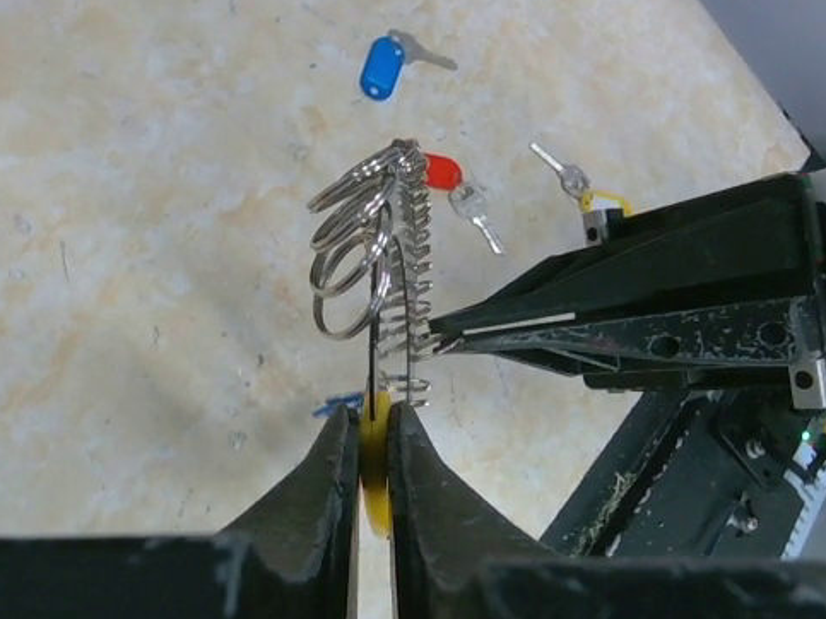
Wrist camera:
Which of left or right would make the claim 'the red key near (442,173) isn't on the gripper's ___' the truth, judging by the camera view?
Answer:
left
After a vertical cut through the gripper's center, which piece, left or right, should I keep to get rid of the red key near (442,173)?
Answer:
left
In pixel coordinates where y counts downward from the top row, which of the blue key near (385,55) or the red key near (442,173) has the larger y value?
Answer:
the red key
